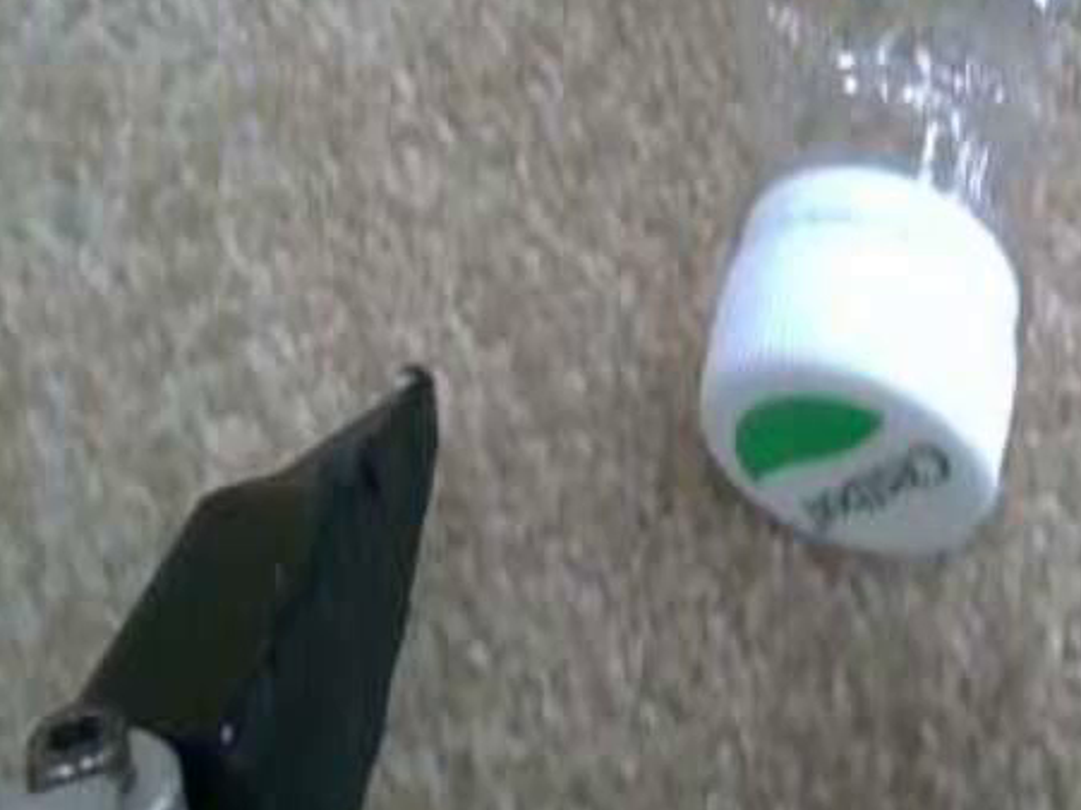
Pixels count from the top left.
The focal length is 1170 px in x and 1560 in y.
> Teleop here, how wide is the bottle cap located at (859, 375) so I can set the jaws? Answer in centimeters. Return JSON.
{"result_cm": 3.0}
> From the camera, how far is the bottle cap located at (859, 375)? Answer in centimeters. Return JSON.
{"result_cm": 10.9}
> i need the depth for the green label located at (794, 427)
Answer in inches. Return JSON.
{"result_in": 4.6}
